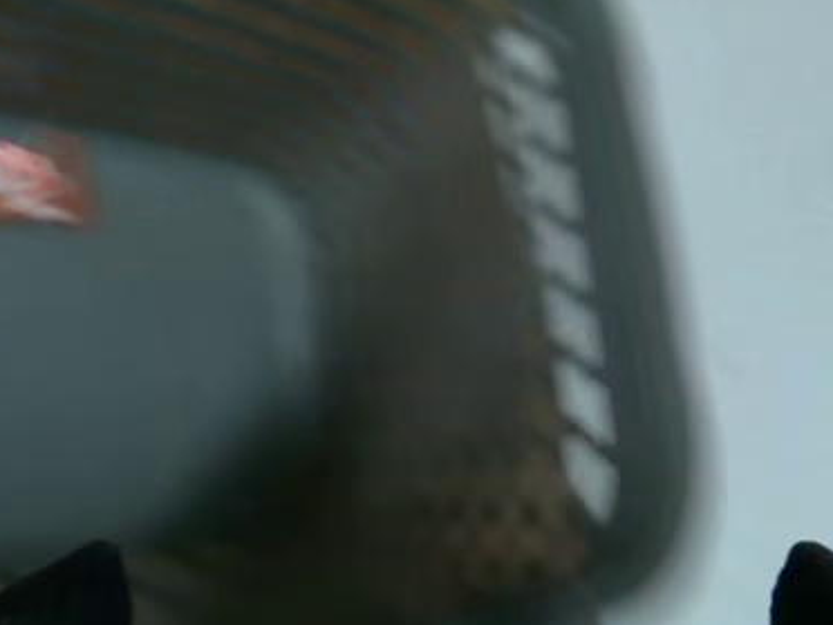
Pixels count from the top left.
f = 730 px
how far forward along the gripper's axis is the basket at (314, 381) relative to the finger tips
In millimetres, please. Approximately 332 mm.
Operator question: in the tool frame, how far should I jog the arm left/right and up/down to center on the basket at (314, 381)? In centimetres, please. Go 8.5 cm left and 16.6 cm down.
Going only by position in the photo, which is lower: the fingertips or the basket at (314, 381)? In the photo, the fingertips appear lower than the basket at (314, 381).
